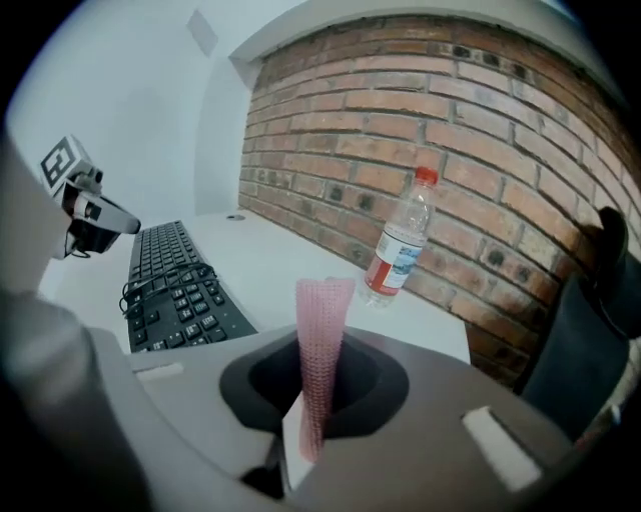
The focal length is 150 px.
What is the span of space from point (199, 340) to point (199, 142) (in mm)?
690

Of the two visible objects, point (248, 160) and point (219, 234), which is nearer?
point (219, 234)

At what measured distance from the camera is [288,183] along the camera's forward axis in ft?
1.434

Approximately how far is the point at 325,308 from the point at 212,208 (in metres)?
0.736

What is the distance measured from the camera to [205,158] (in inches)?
18.31

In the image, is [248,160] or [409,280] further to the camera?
[248,160]

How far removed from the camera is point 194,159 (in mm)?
435

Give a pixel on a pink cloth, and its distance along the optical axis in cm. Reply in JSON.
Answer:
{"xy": [323, 341], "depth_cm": 7.2}

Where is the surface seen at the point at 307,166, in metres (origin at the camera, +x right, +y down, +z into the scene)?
(-0.036, -0.231, 0.384)

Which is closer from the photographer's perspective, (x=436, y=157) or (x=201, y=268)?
(x=201, y=268)

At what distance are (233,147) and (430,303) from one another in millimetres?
864

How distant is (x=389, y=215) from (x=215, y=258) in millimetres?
368

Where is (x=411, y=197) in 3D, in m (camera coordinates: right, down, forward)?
(0.122, -0.072, 0.182)

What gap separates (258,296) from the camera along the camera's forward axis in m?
0.215

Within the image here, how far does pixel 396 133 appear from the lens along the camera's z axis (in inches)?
9.62

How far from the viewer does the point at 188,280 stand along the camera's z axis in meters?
0.165

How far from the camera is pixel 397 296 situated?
0.286 meters

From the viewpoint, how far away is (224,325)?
13.1cm
